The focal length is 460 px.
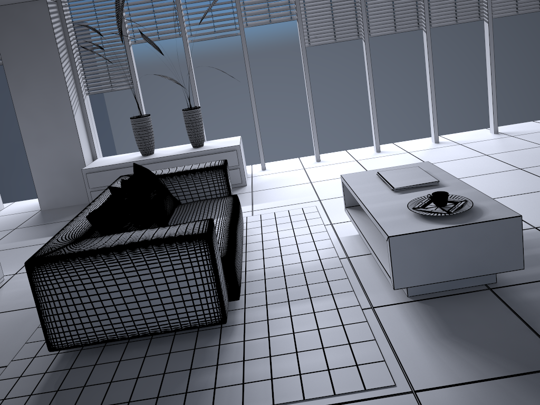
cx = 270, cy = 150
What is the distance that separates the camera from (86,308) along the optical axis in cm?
222

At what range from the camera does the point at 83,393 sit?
2024mm

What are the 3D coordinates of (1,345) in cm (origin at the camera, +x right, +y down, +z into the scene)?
(-146, 106, 253)

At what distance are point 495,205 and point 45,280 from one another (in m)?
2.24

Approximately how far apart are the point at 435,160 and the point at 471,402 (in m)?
3.40

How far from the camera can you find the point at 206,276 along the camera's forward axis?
222 cm

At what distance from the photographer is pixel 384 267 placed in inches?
95.5

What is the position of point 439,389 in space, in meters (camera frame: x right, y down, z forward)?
(0.64, 0.90, 1.74)

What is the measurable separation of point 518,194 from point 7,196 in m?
12.0

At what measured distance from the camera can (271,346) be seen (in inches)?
84.9

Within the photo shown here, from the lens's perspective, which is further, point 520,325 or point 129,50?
point 129,50

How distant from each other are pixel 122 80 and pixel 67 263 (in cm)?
355

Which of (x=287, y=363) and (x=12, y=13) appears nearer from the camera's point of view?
(x=287, y=363)

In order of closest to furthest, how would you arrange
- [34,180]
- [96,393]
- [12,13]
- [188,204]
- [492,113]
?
[96,393]
[188,204]
[12,13]
[34,180]
[492,113]

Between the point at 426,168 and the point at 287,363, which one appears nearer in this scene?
the point at 287,363

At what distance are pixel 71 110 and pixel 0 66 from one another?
8.80 metres

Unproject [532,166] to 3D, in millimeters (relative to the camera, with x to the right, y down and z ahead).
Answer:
(2347, 139, 4158)

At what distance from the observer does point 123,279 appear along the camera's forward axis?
2.20m

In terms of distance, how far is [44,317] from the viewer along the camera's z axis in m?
2.22

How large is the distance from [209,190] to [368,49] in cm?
276

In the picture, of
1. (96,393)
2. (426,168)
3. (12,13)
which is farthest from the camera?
(12,13)

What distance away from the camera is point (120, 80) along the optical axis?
17.6 ft

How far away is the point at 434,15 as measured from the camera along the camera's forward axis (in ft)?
17.6
